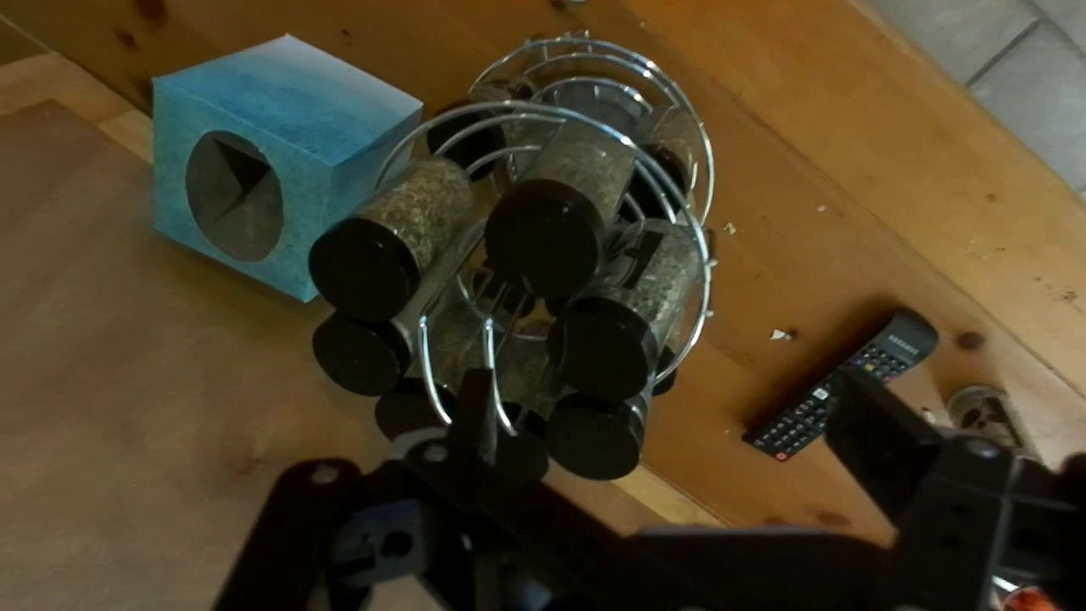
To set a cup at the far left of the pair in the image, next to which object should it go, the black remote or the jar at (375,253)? The jar.
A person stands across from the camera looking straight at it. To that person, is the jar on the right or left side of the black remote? Right.
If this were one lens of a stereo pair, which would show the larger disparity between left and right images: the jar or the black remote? The jar.
